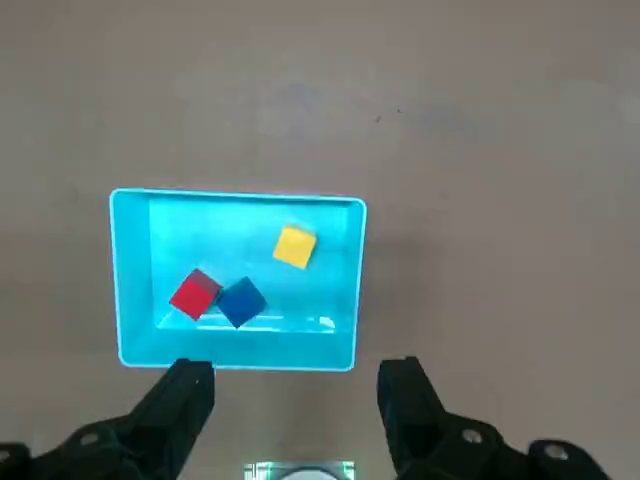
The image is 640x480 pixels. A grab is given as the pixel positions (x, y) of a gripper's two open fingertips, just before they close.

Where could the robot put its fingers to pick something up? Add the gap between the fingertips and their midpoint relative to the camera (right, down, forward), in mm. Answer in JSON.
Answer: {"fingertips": [[272, 235], [316, 250]], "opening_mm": 70, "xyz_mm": [-42, -2, 578]}

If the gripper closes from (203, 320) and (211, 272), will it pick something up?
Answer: Yes

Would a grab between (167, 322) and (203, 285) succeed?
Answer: No

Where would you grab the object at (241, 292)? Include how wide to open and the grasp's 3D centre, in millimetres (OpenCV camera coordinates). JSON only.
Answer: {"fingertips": [[211, 316], [228, 275]], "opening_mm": 71, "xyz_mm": [-156, 79, 586]}

